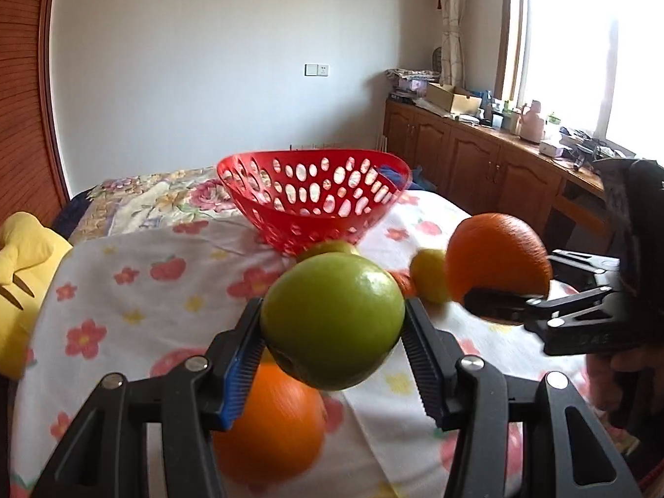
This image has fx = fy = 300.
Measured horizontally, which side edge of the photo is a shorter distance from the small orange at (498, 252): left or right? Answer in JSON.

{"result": "right"}

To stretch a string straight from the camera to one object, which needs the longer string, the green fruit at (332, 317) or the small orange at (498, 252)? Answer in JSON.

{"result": "the small orange"}

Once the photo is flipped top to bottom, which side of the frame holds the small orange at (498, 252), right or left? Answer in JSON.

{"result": "right"}

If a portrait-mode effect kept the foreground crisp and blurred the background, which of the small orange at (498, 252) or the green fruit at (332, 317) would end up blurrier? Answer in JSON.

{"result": "the small orange"}

